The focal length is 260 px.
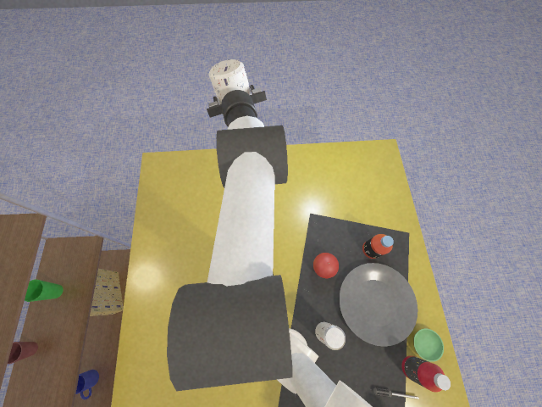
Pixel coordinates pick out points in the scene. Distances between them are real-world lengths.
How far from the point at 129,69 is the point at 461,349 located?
8.749 feet

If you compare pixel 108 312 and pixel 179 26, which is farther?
pixel 179 26

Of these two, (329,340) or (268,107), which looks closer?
(329,340)

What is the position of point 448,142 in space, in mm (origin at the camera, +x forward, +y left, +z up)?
(1691, -1154, 399)

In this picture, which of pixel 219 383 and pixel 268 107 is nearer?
pixel 219 383

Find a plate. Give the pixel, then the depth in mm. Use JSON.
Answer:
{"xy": [378, 304], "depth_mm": 774}

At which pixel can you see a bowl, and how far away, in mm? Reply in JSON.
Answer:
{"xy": [428, 345], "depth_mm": 738}

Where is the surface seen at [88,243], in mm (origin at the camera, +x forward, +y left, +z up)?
(1123, 788, -174)

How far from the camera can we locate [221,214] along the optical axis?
34.9 centimetres

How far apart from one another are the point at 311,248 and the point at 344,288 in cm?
15.3

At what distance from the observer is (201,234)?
85.3 centimetres

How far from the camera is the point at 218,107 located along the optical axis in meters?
0.565

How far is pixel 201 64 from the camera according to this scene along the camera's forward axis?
1921mm

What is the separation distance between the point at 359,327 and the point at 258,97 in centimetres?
67.2

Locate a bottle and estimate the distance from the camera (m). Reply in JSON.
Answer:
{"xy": [425, 374], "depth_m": 0.624}

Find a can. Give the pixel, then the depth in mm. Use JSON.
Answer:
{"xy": [330, 336], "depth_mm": 627}

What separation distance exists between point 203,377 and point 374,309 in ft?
2.195

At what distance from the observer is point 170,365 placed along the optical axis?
229 mm

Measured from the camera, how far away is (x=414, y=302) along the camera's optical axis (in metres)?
0.762

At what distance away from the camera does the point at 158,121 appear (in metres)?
1.739

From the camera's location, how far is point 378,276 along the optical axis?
0.798 meters
